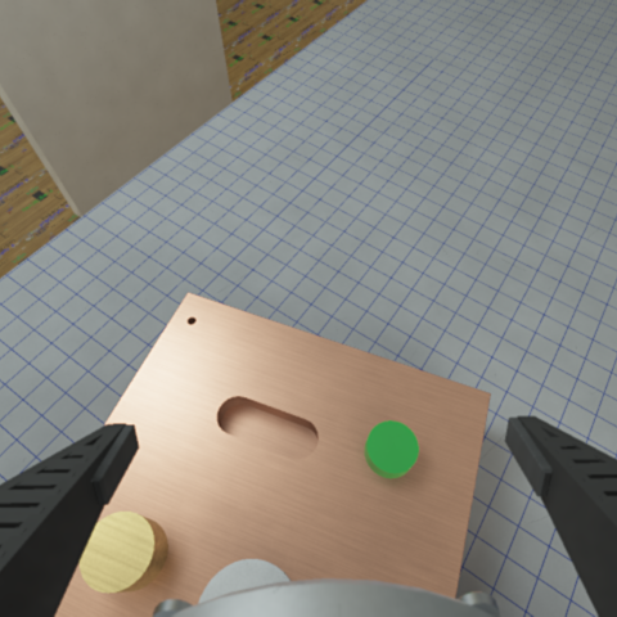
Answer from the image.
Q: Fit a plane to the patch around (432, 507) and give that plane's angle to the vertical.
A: 90 deg.
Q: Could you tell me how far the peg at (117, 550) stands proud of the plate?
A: 2 cm.
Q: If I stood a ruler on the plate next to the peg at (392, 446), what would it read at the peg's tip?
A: 1 cm.
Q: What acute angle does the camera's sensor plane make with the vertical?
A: 59 deg.
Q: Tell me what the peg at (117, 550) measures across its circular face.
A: 3 cm.
